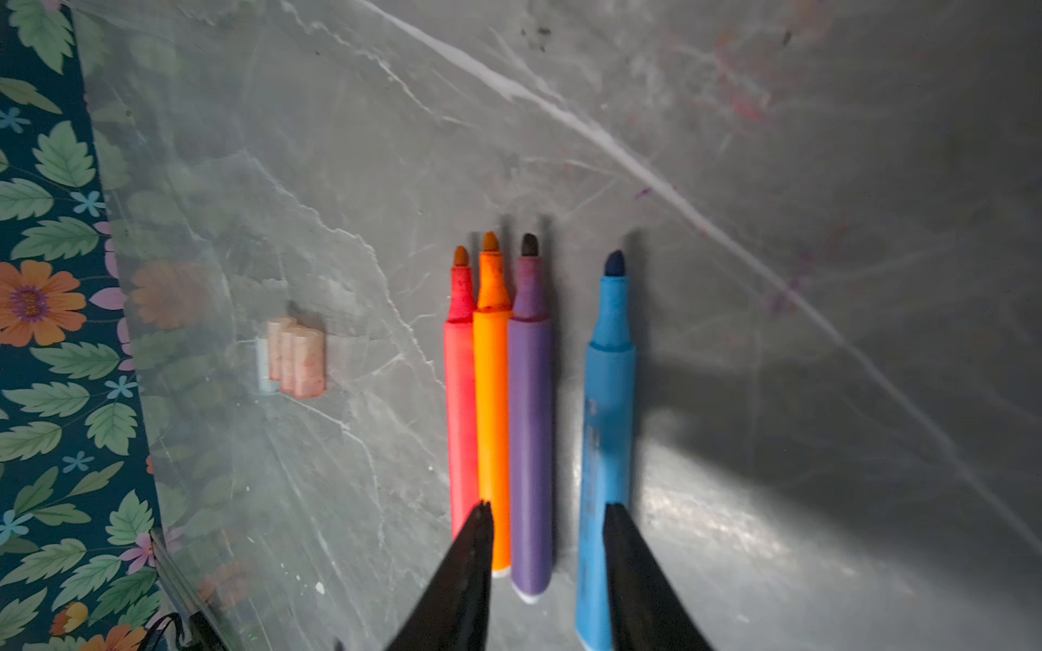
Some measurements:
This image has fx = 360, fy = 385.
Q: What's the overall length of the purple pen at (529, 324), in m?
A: 0.12 meters
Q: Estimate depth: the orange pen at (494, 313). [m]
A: 0.13 meters
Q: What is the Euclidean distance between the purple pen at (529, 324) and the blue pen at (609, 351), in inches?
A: 1 inch
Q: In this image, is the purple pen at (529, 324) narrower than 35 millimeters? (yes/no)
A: Yes
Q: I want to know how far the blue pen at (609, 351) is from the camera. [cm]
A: 10 centimeters
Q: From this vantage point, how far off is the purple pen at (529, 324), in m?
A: 0.12 meters
